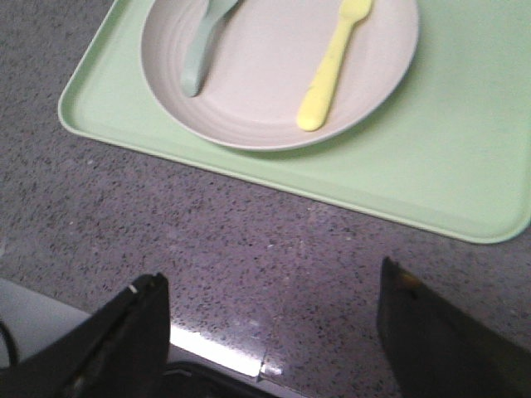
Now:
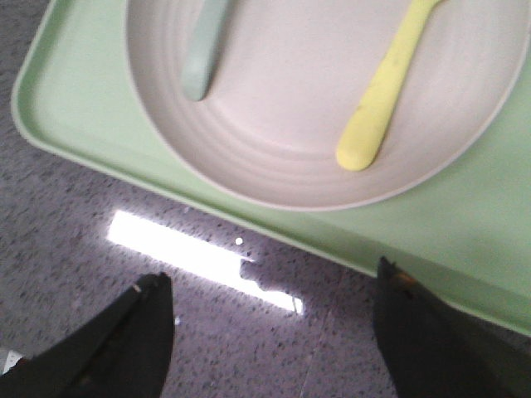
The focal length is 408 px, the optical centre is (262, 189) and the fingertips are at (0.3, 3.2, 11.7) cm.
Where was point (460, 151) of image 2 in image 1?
[379, 101]
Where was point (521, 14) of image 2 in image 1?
[411, 17]
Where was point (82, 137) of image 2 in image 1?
[109, 128]
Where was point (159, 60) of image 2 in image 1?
[165, 71]
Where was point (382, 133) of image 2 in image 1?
[327, 104]
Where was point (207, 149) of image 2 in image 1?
[201, 123]
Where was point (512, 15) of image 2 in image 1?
[406, 20]
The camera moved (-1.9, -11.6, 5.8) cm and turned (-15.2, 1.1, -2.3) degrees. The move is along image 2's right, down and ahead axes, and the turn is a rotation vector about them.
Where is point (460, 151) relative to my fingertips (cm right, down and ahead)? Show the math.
In image 1: (379, 101)
Lens distortion: small
Corrected for the turn = (379, 101) rotated by (15.2, -1.1, 2.3) degrees = (388, -16)
Disparity in y = -16 - 151 = -167 px
Pixels from centre = -16 - 189 = -205 px
Depth = (focal length · move down - pixels from centre · move ahead) / disparity = (408 · (-11.6) - (-205) · 5.8) / (-167) = (-4732.8 - (-1189)) / (-167) = -3543.8 / (-167) = 21.2 cm
Right of the camera = (x - centre x) · depth / focal length = (460 - 262) · 21.2 / 408 = 10.3 cm
Down from the camera = (y - centre y) · depth / focal length = (151 - 189) · 21.2 / 408 = -2.0 cm
From the fingertips = (right, down, depth) - fingertips = (10.3, -2.0, 21.2) - (0.3, 3.2, 11.7) = (10.0, -5.2, 9.5) cm
Would closing now pinch that exact spot? no
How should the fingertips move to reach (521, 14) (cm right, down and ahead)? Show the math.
In image 1: (411, 17)
Lens distortion: small
Corrected for the turn = (411, 17) rotated by (15.2, -1.1, 2.3) degrees = (436, -121)
Disparity in y = -121 - 14 = -135 px
Pixels from centre = -121 - 189 = -310 px
Depth = (focal length · move down - pixels from centre · move ahead) / disparity = (408 · (-11.6) - (-310) · 5.8) / (-135) = (-4732.8 - (-1798)) / (-135) = -2934.8 / (-135) = 21.7 cm
Right of the camera = (x - centre x) · depth / focal length = (521 - 262) · 21.7 / 408 = 13.8 cm
Down from the camera = (y - centre y) · depth / focal length = (14 - 189) · 21.7 / 408 = -9.3 cm
From the fingertips = (right, down, depth) - fingertips = (13.8, -9.3, 21.7) - (0.3, 3.2, 11.7) = (13.5, -12.5, 10.0) cm
Would closing now pinch that exact spot? no
